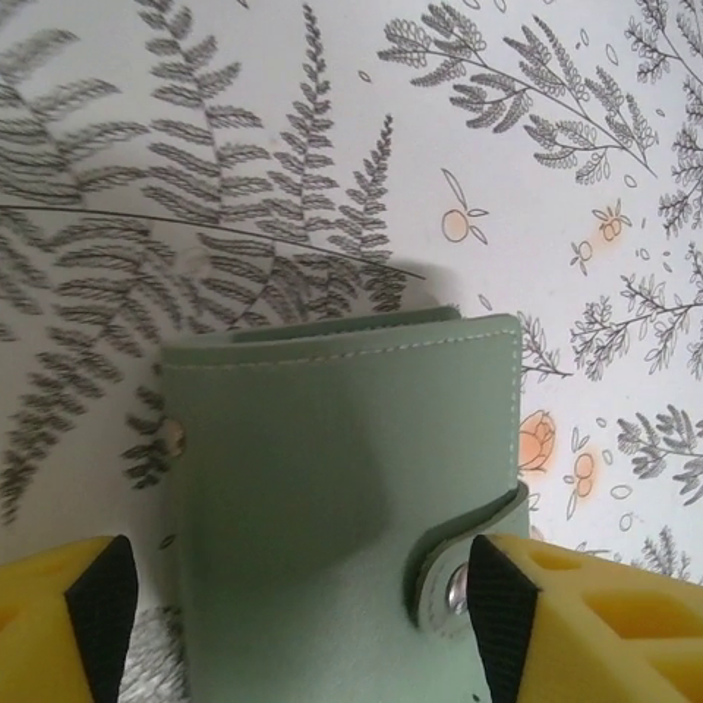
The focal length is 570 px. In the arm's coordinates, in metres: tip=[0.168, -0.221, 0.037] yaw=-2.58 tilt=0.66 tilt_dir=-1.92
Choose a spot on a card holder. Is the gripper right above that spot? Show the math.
Card holder: pixel (330, 484)
Spot straight below the gripper: (284, 549)
Gap right in the image ≈ 0.008 m
Gap up in the image ≈ 0.010 m
Image right, in the arm's axes = (cos(yaw), sin(yaw)) = (cos(-2.58), sin(-2.58)) = (-0.846, -0.533)
Image up, in the arm's axes = (-sin(yaw), cos(yaw)) = (0.533, -0.846)
Move = gap right · image right + gap up · image up = 0.008 · (-0.846, -0.533) + 0.010 · (0.533, -0.846) = (-0.001, -0.013) m
New position = tip + move = (0.168, -0.221) + (-0.001, -0.013) = (0.167, -0.234) m
Length of the move = √((-0.001)² + (-0.013)²) = 0.013 m
Lined up (within 0.02 m)? 0.013 < 0.02, so yes
